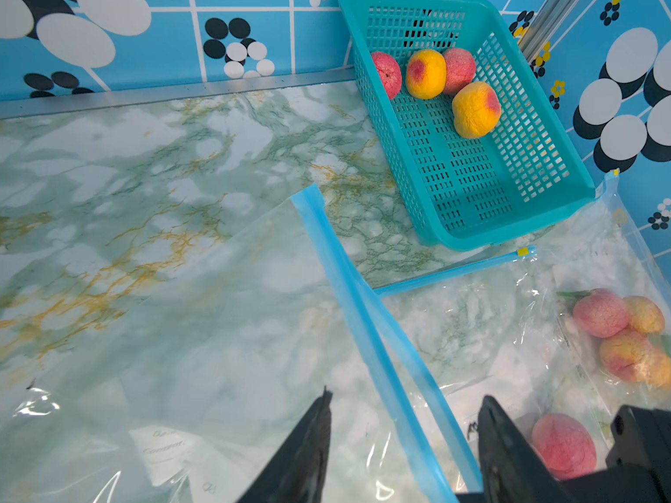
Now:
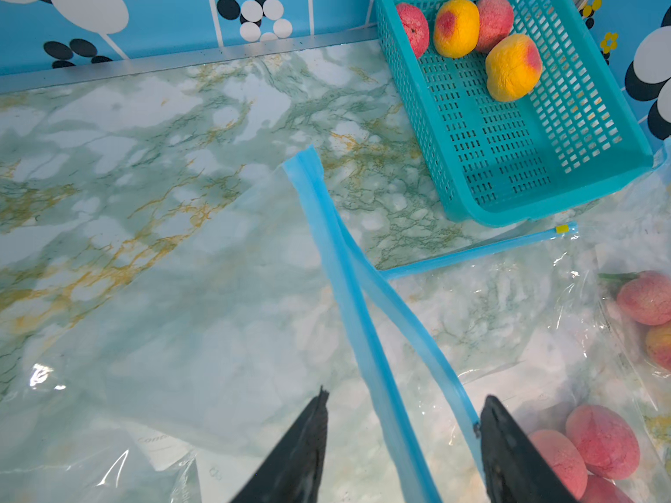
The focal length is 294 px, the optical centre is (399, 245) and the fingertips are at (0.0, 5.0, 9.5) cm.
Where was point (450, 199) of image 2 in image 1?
[422, 225]
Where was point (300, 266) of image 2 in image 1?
[279, 291]
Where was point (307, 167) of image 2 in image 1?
[311, 199]
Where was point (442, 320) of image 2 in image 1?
[416, 339]
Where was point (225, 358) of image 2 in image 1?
[203, 383]
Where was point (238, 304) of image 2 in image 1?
[216, 330]
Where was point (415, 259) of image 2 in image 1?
[391, 282]
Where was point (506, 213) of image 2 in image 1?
[473, 238]
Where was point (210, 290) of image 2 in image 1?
[188, 317]
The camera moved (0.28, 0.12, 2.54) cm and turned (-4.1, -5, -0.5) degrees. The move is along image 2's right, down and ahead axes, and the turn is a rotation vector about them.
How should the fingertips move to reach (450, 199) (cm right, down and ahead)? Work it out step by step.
In image 1: (422, 225)
Lens distortion: small
Without the rotation = (422, 225) rotated by (4.1, 5, 0.5) degrees = (449, 204)
Shift in y = 204 - 199 = 5 px, too small to triangulate
Depth by eye: about 32.7 cm
Right of the camera: about 5.7 cm
Down from the camera: about -4.8 cm
Offset = (right, down, depth) - fingertips = (5.7, -4.8, 32.7) - (0.0, 5.0, 9.5) = (5.7, -9.8, 23.2) cm
Would the fingertips close on that exact spot? no
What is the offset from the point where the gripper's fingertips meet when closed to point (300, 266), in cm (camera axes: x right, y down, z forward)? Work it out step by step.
In image 1: (279, 291)
Lens distortion: small
Without the rotation = (279, 291) rotated by (4.1, 5, 0.5) degrees = (309, 268)
Shift in x = 309 - 300 = 9 px, too small to triangulate
Depth by eye: about 31.6 cm
Right of the camera: about -10.7 cm
Down from the camera: about 2.1 cm
Offset = (right, down, depth) - fingertips = (-10.7, 2.1, 31.6) - (0.0, 5.0, 9.5) = (-10.7, -2.9, 22.1) cm
Would the fingertips close on that exact spot? no
